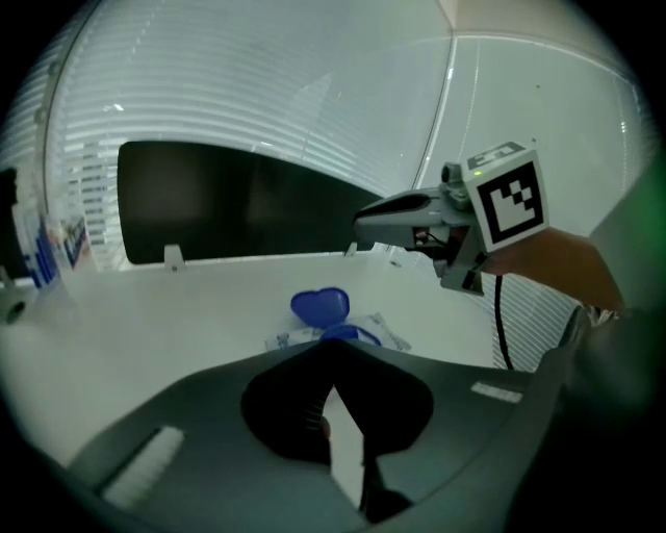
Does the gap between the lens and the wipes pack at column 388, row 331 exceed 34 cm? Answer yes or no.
No.

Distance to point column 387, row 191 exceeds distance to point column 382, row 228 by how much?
Point column 387, row 191 sits 43.2 cm further back.

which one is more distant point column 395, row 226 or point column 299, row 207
Point column 299, row 207 sits farther back.

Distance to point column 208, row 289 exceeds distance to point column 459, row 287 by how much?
That's about 8.6 cm.

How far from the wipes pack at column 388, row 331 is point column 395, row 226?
Somewhere around 20.5 cm.

